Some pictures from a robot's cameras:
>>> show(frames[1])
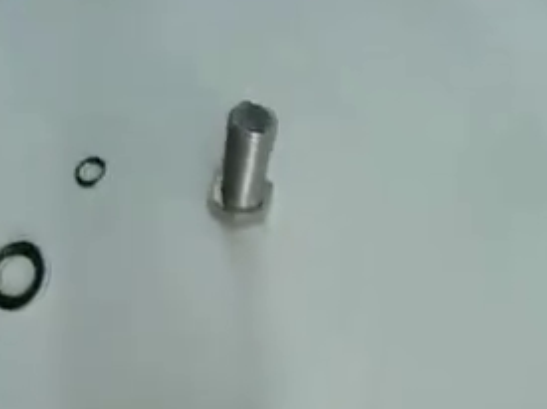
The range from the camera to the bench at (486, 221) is 24.0 centimetres.
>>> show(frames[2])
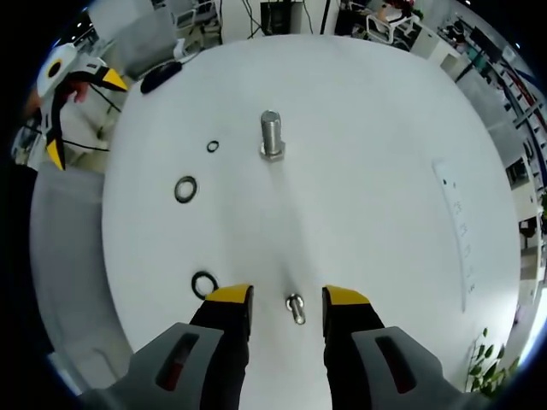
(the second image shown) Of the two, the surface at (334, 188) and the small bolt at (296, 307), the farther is the surface at (334, 188).
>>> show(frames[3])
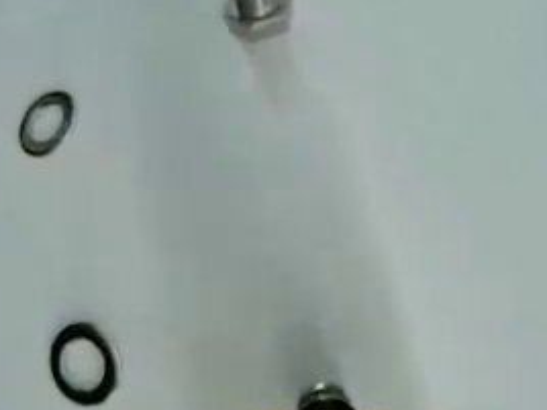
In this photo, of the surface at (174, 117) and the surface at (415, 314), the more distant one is the surface at (174, 117).
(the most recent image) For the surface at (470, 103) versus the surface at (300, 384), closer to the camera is the surface at (300, 384).
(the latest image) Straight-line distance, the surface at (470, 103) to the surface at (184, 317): 15.3 centimetres.
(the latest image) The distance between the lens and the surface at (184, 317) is 16.3 centimetres.
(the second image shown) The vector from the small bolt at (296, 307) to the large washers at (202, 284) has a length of 10.6 centimetres.
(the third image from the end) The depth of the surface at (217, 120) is 23.9 centimetres.
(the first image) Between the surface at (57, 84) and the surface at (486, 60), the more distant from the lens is the surface at (486, 60).
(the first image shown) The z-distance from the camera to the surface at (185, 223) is 20.5 centimetres.
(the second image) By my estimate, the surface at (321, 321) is 17.1 centimetres from the camera.
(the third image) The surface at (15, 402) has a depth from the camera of 15.8 centimetres.
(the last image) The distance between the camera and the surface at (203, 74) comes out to 19.3 centimetres.
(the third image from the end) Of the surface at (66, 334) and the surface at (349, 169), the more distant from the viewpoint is the surface at (349, 169).
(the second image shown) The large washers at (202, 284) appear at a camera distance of 17.8 centimetres.
